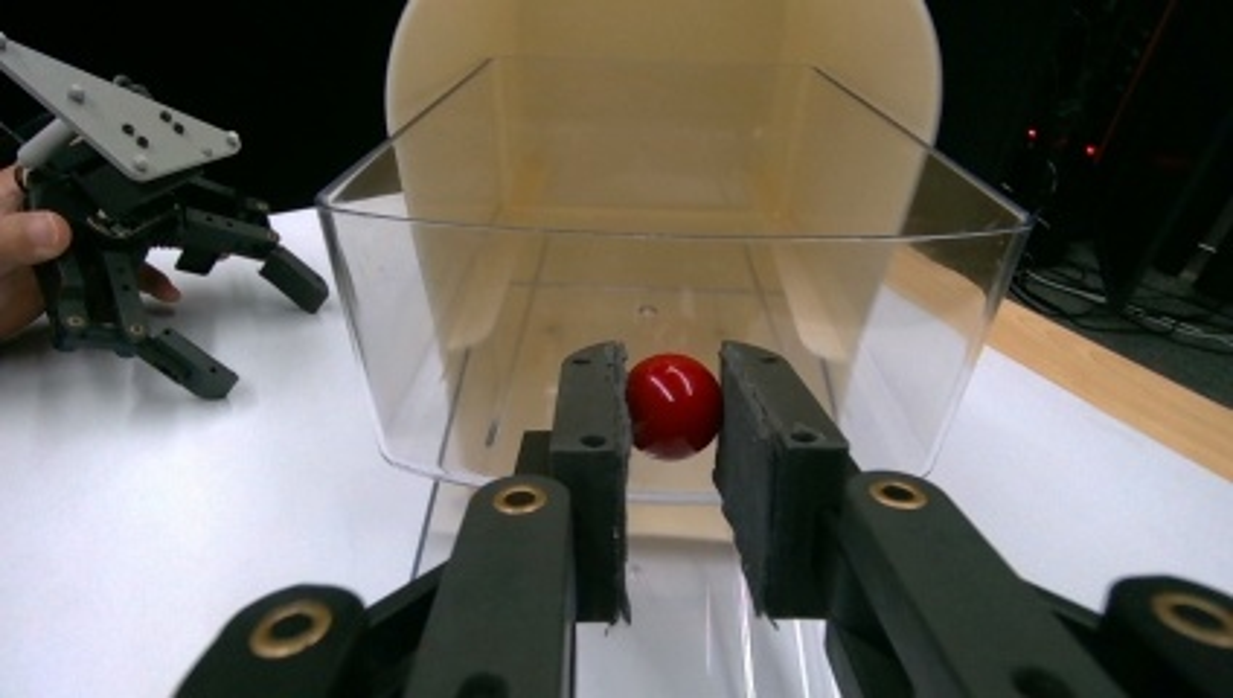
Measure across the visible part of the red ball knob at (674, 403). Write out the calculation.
Real size ≈ 1.8 cm
Edge pixels: (674, 353), (674, 458)
Apparent size = 458 − 353 = 105 px
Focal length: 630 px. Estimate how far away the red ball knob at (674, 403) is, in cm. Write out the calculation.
Depth = focal length × real size / apparent size = 630 × 1.8 / 105 = 10.8 cm
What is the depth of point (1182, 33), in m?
1.65
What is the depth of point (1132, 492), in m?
0.29
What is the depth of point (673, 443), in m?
0.10
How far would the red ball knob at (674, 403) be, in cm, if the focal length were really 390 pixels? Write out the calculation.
Depth = focal length × real size / apparent size = 390 × 1.8 / 105 = 6.7 cm
